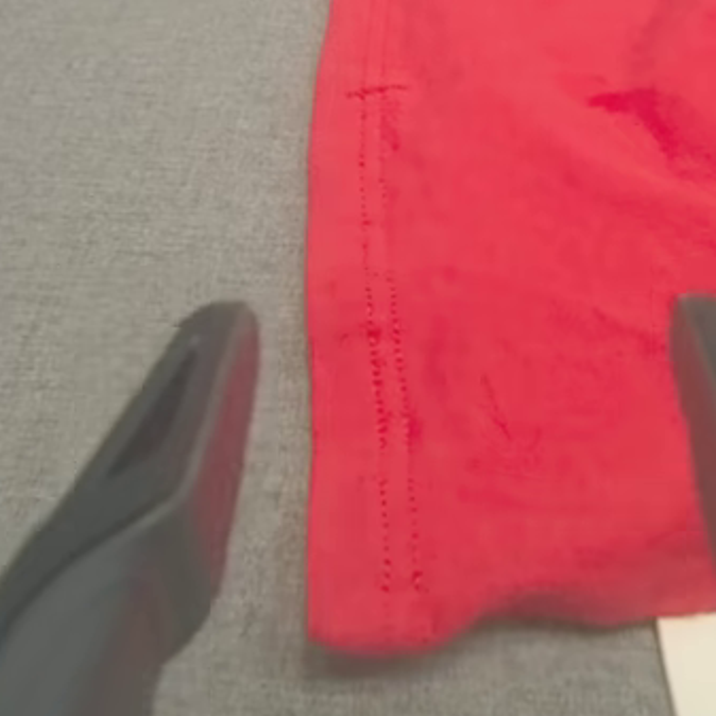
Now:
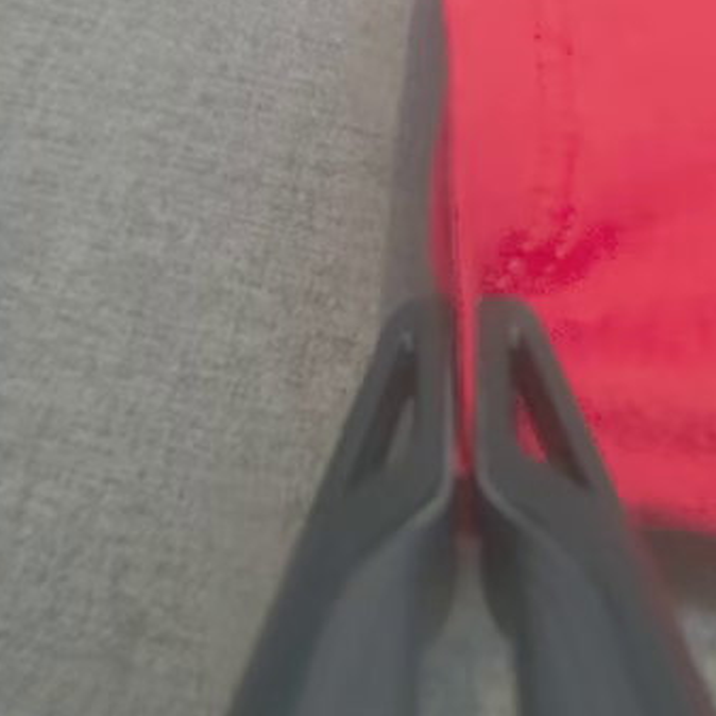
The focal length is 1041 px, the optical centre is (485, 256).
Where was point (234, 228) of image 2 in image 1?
hidden
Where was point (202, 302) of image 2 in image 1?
hidden
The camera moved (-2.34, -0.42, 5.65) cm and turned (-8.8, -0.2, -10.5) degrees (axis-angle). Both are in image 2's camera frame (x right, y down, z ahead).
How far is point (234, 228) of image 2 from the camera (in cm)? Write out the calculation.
Same point in image 1: hidden, so can't triangulate
Depth by eye ~ 13.9 cm
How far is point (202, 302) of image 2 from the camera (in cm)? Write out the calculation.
Same point in image 1: hidden, so can't triangulate
Depth by eye ~ 13.2 cm
